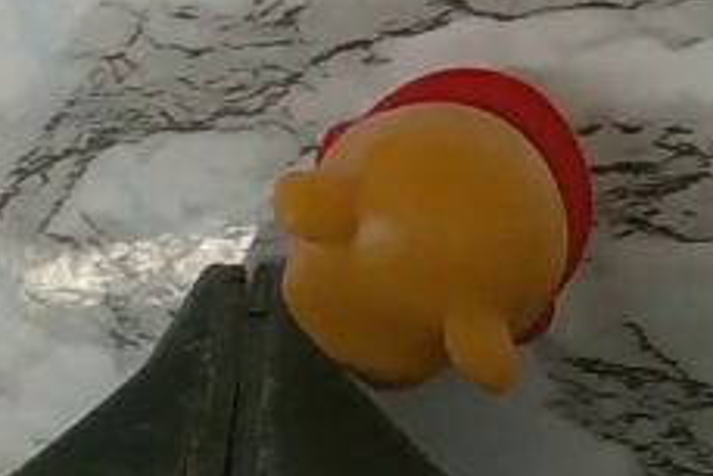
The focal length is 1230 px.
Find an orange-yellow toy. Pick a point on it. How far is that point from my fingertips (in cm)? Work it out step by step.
Where the fingertips would meet: at (257, 302), depth ~ 14.9 cm
Orange-yellow toy: at (440, 219), depth ~ 11.4 cm
Ahead = object depth - fingertip depth = 11.4 - 14.9 = -3.5 cm
Right of the fingertips ~ 1.8 cm
Down from the fingertips ~ -1.2 cm
Total distance = sqrt(ahead**2 + right**2 + down**2) = sqrt((-3.5)**2 + 1.8**2 + (-1.2)**2) = 4.1 cm
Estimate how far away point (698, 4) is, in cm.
13.1
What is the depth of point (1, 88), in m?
0.159
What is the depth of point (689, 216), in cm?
13.5
